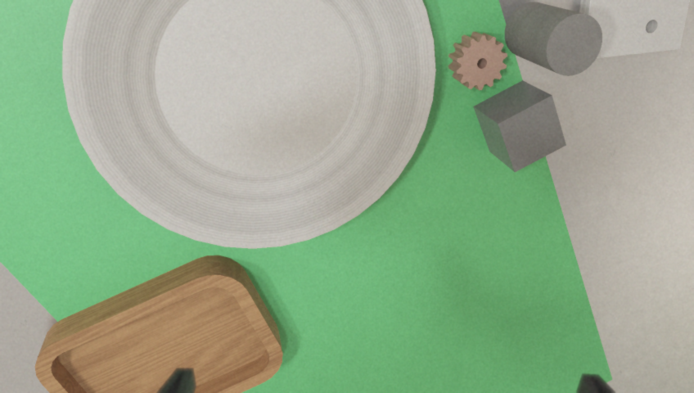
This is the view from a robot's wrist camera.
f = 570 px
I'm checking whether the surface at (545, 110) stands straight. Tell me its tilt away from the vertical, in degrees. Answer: 90°.
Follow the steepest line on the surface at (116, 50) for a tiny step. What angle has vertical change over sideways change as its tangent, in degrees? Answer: 19°.
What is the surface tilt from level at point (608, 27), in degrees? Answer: 0°.
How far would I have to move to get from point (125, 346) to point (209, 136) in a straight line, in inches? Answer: 6 inches.
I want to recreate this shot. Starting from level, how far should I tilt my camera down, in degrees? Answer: 62°.
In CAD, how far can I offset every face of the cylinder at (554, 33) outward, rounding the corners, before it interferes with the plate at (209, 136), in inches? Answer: 2 inches.
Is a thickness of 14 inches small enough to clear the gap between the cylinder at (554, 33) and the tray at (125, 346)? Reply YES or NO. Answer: NO.
